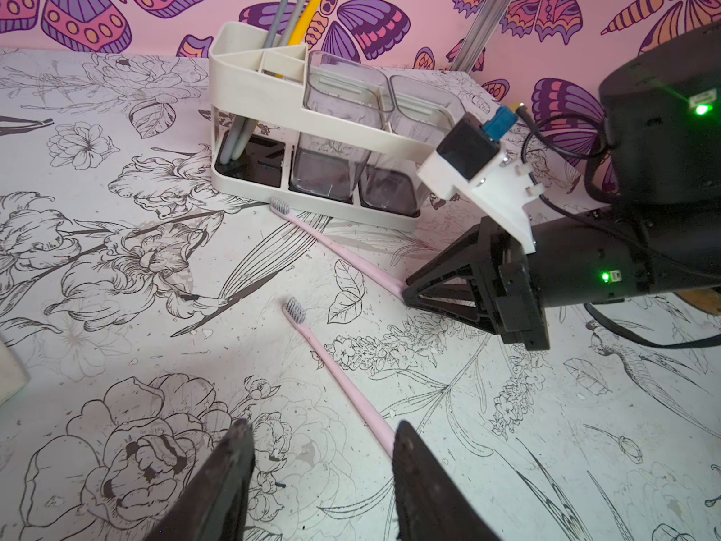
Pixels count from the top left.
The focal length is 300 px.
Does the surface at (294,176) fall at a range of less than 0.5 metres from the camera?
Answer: Yes.
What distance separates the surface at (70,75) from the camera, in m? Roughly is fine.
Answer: 0.29 metres.
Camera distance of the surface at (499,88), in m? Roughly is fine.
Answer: 0.73 metres.
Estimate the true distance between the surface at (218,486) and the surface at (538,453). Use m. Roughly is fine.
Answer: 0.27 metres.
